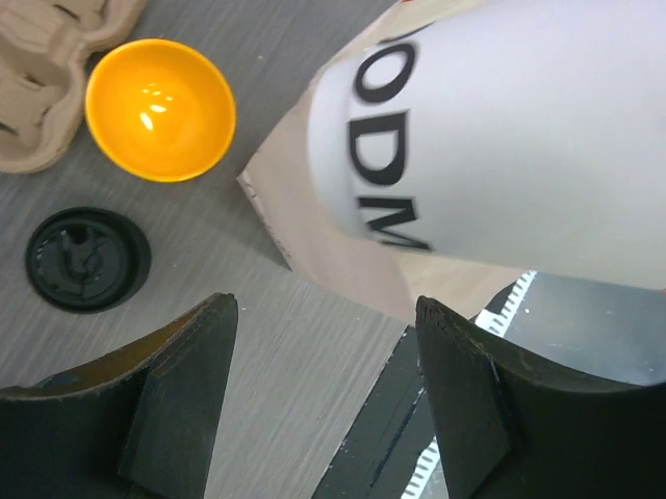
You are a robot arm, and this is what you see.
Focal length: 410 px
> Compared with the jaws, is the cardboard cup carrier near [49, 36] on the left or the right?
Left.
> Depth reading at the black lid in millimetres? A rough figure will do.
328 mm.
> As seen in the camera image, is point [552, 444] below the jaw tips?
Yes.
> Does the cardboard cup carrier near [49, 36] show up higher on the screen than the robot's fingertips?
Yes.
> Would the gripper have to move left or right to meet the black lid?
Left.
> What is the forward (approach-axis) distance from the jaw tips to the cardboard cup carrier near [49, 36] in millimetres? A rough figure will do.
232 mm.
